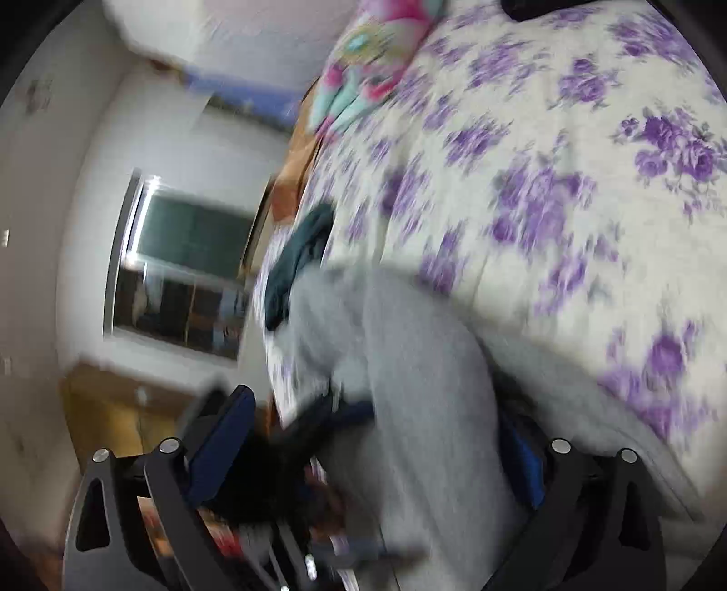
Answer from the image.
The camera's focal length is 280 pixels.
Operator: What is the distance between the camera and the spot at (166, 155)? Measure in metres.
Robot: around 1.23 meters
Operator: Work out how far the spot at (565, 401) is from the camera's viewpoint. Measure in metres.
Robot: around 0.08 meters
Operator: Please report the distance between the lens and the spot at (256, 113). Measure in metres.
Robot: around 1.36 meters
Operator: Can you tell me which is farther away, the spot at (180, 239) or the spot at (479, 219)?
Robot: the spot at (180, 239)
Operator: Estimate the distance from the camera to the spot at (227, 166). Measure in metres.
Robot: around 1.44 meters
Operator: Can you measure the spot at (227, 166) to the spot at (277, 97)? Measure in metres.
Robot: around 0.60 meters
